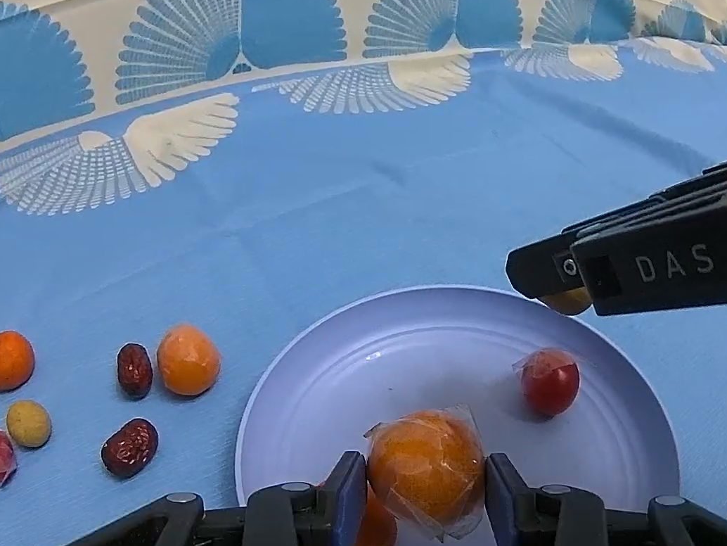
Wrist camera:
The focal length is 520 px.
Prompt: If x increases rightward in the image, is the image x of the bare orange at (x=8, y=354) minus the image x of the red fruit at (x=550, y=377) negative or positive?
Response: negative

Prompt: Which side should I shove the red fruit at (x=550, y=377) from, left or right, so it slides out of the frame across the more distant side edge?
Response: right

